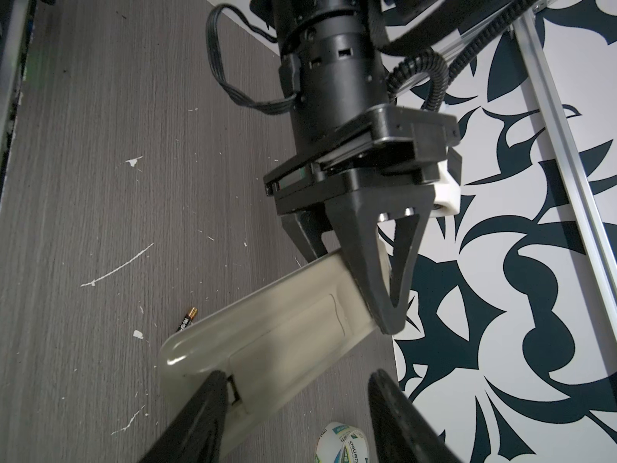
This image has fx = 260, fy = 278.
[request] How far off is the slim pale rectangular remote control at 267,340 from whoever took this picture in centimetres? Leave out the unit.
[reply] 10.7
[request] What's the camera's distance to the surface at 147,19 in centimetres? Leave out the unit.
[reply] 36.7
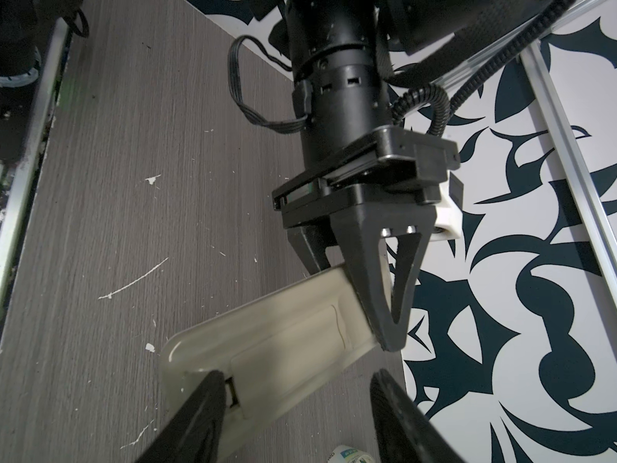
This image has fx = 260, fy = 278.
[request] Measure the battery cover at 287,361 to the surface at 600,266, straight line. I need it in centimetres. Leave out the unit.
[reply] 64.2
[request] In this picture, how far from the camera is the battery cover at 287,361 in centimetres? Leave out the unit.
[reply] 11.1
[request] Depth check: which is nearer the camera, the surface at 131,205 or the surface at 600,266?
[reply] surface at 131,205
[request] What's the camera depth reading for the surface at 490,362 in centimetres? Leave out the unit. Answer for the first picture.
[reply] 57.6
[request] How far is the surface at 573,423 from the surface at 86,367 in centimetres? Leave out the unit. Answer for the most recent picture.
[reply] 76.7
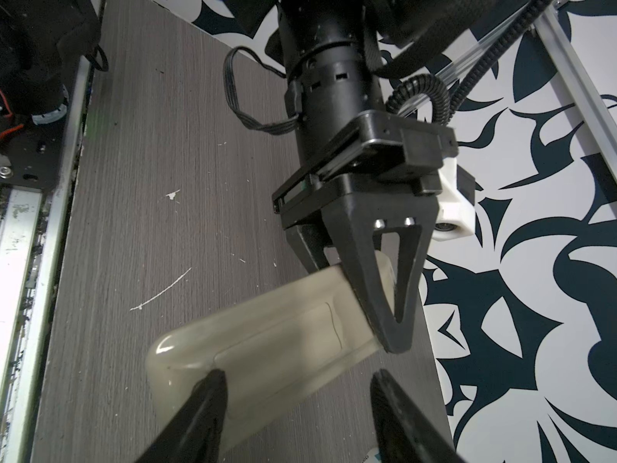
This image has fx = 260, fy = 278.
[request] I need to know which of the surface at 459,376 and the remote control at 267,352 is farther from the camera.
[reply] surface at 459,376
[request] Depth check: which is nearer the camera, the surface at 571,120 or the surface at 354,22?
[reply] surface at 354,22
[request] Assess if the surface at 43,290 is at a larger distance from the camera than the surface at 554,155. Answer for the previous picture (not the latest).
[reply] No.
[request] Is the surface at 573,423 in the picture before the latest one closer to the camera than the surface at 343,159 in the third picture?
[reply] No.
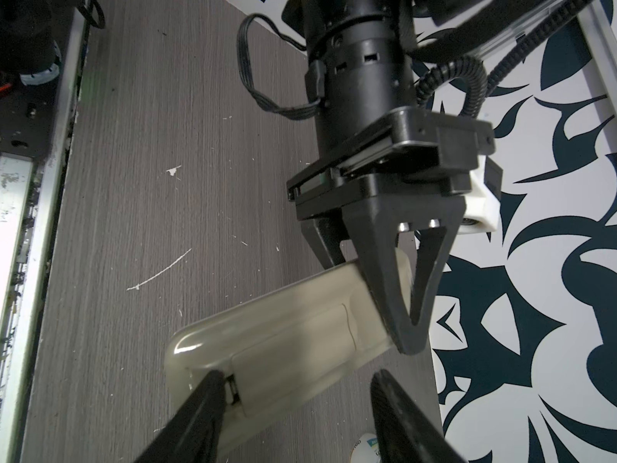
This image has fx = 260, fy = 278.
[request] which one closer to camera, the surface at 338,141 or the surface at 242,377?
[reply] surface at 242,377
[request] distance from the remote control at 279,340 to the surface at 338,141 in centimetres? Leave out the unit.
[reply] 9.5
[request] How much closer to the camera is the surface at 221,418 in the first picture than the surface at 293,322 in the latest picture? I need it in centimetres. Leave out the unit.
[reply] 4.3
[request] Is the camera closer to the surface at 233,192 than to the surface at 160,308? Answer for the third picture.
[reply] No.
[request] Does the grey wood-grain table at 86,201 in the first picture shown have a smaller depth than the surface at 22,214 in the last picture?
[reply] No.
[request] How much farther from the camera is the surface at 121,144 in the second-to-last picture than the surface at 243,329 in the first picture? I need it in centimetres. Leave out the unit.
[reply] 22.2
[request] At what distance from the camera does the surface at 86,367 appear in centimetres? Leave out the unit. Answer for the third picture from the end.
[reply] 24.2
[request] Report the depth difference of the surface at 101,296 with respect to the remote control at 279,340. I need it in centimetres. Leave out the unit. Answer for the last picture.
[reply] 14.9
